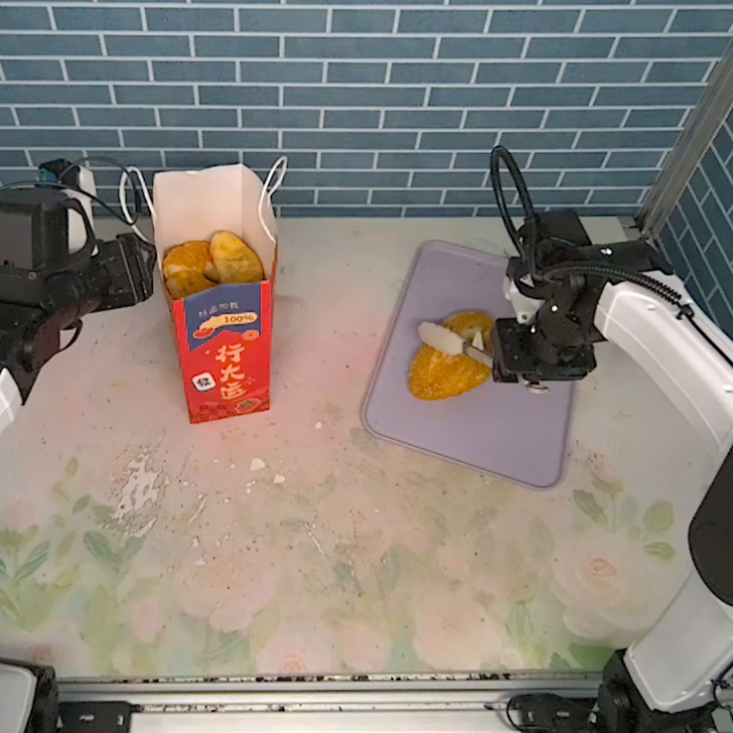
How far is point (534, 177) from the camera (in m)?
1.21
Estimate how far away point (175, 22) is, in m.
1.01
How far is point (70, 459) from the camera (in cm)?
96.6
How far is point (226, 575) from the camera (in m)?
0.87
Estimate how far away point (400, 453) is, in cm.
96.6
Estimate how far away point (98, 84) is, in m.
1.08
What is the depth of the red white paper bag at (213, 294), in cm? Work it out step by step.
Edge pixels: (203, 168), (223, 420)
Real size ≈ 33.1 cm
Size in pixels = √((223 − 203)² + (420 − 168)²) = 253 px
Focal length ≈ 730 px
Distance = focal length × real size / size in pixels = 730 × 33.1 / 253 = 95.5 cm
